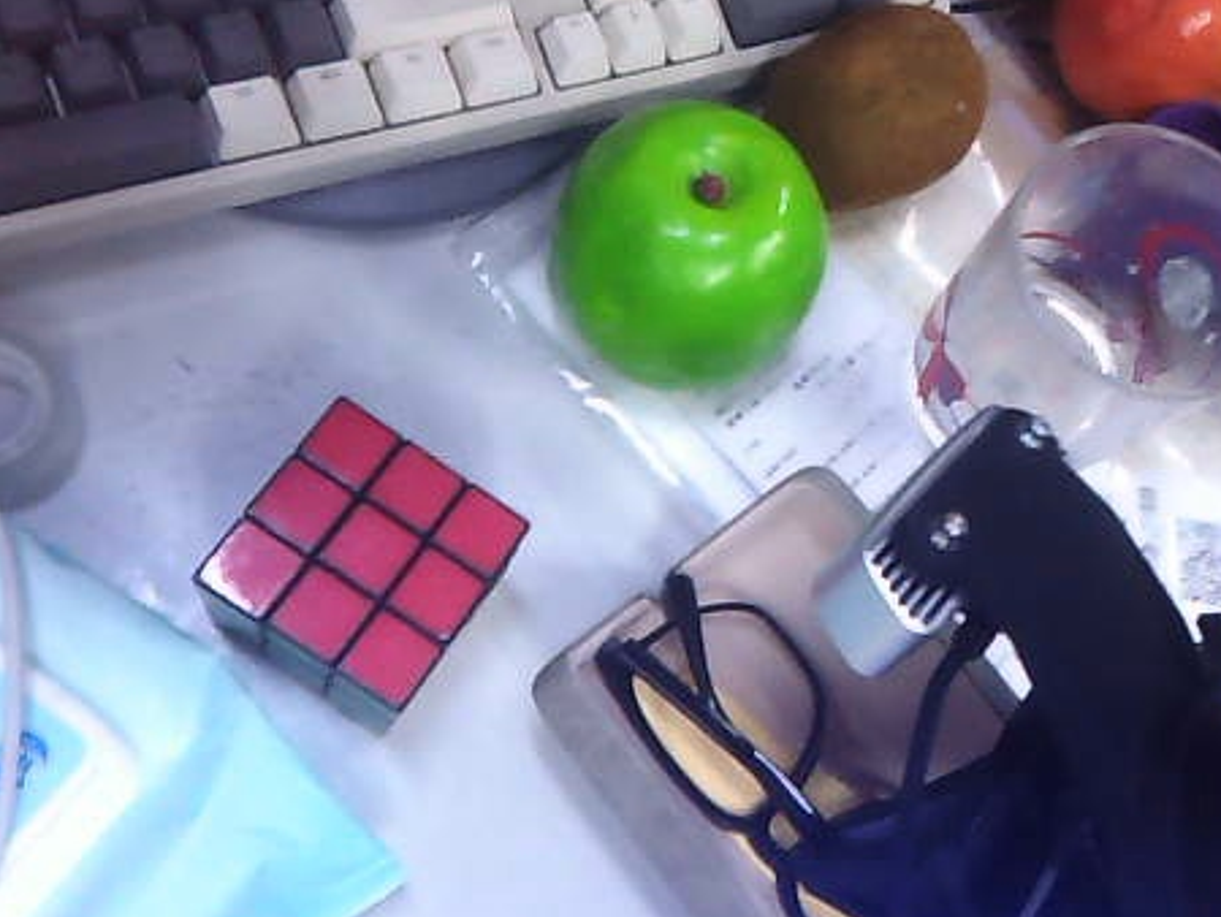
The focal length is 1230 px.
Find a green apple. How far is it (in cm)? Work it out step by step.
Position in the image: (690, 234)
Endpoints: (663, 383), (719, 103)
Apparent size = sqrt((719 - 663)^2 + (383 - 103)^2) = 286 px
Actual size: about 7.8 cm
Depth = focal length * actual size / apparent size = 1230 * 7.8 / 286 = 33.5 cm
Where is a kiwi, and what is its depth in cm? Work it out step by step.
Position in the image: (877, 104)
Endpoints: (831, 25), (936, 177)
Apparent size = sqrt((936 - 831)^2 + (177 - 25)^2) = 185 px
Actual size: about 5.6 cm
Depth = focal length * actual size / apparent size = 1230 * 5.6 / 185 = 37.2 cm
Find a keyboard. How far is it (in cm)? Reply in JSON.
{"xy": [33, 52], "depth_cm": 32.1}
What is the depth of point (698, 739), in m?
0.334
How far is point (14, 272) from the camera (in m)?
0.346
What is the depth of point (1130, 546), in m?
0.243
